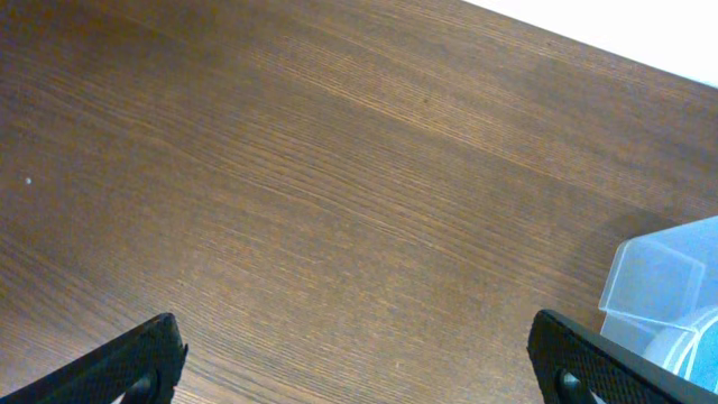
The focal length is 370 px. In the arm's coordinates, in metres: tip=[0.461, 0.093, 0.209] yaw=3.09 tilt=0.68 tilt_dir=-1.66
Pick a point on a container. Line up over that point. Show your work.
Container: at (659, 299)
Spot straight below the gripper: (352, 301)
Error right in the image ~ 0.260 m
Error up in the image ~ 0.001 m
Image right, in the arm's axes = (cos(yaw), sin(yaw)) = (cos(3.09), sin(3.09)) = (-0.999, 0.052)
Image up, in the arm's axes = (-sin(yaw), cos(yaw)) = (-0.052, -0.999)
Move = error right * image right + error up * image up = 0.260 * (-0.999, 0.052) + 0.001 * (-0.052, -0.999) = (-0.260, 0.013) m
Goal = tip + move = (0.461, 0.093) + (-0.260, 0.013) = (0.201, 0.106) m
Distance to move = sqrt((-0.260)**2 + 0.013**2) = 0.260 m
Lined up before the move (within 0.02 m)? 0.260 >= 0.02, so no
